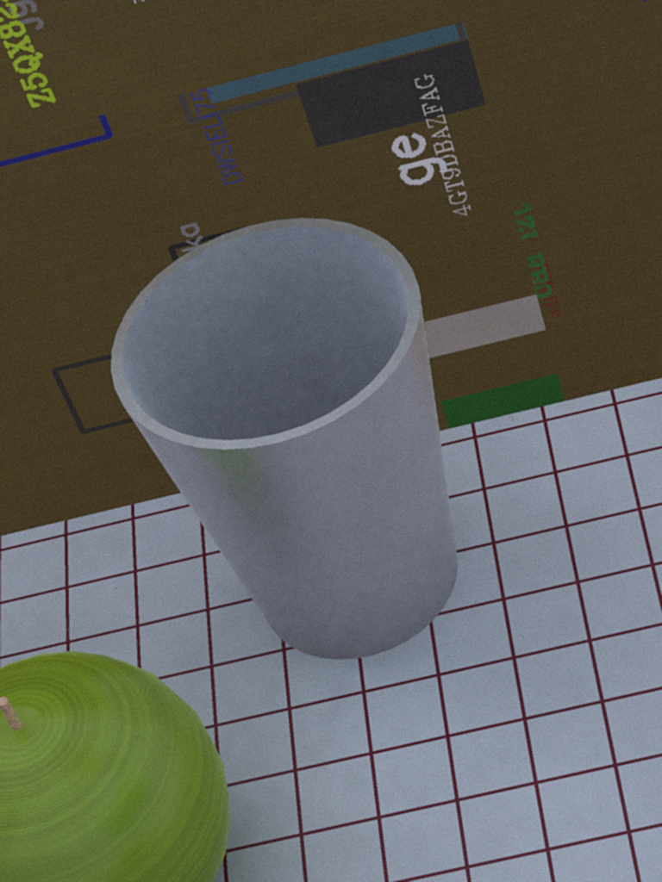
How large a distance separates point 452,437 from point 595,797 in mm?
135

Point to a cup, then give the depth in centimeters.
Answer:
(328,484), 62.3 centimeters

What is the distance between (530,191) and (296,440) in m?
0.529

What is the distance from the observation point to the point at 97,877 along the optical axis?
0.590 meters

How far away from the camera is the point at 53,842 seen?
0.587 metres

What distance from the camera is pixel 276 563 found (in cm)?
65.1

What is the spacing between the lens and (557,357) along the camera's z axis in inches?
46.86

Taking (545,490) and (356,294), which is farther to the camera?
(545,490)

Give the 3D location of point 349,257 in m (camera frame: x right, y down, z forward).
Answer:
(0.005, -0.048, 0.657)

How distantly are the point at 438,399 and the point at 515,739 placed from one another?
0.557m

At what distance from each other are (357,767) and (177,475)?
3.64 inches

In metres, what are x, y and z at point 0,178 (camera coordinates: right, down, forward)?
(-0.142, -0.113, 1.085)

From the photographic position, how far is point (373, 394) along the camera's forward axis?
0.610m

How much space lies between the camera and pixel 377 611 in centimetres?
67.0

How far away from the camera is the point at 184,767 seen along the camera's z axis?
60.5 centimetres

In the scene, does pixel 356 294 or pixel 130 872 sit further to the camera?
pixel 356 294

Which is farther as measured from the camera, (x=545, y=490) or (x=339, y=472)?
(x=545, y=490)

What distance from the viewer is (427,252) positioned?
1136mm
